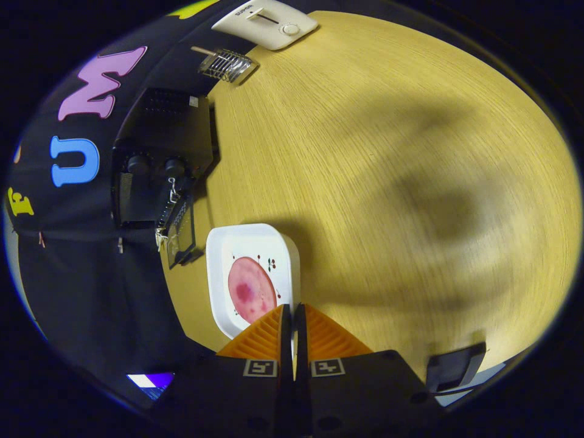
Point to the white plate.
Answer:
(279, 240)

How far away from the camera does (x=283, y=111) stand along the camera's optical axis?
0.23 m

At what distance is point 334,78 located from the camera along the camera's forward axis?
0.589 feet

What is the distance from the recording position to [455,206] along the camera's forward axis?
0.11 metres

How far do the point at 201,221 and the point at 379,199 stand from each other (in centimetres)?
31.4

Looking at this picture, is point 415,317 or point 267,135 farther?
point 267,135

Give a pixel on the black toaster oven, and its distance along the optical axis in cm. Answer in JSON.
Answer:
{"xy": [160, 158], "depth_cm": 24.8}

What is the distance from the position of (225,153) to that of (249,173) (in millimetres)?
90

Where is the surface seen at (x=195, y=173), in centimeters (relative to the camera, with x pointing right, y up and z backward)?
(-17.5, 9.5, -31.6)

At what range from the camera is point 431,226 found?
126mm

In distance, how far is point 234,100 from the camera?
0.31 meters

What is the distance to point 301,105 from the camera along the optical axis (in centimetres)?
20.9

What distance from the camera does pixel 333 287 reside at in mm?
178

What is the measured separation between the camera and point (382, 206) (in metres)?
0.15

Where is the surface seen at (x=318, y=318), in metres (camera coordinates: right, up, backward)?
(0.018, -0.078, -0.118)

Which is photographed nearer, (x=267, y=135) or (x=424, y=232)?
(x=424, y=232)

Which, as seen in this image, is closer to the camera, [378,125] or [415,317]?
[415,317]

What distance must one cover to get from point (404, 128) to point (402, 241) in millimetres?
116

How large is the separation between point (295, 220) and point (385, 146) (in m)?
0.12

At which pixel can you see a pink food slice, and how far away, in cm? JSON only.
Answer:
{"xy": [250, 289], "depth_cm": 19.8}
